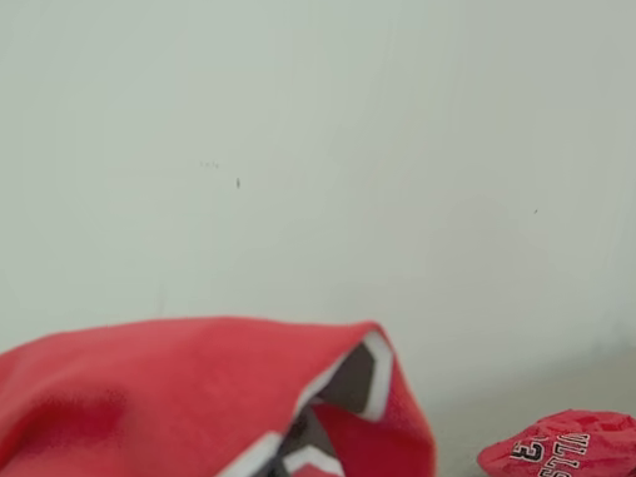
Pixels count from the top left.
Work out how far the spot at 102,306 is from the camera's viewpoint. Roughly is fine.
The depth is 54 cm.
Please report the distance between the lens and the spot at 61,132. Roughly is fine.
Estimated at 49 cm.
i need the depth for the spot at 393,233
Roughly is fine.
Approximately 81 cm.
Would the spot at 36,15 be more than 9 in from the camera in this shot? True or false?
True
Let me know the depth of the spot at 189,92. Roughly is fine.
I'd say 57 cm.
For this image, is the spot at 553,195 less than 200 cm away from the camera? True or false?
True
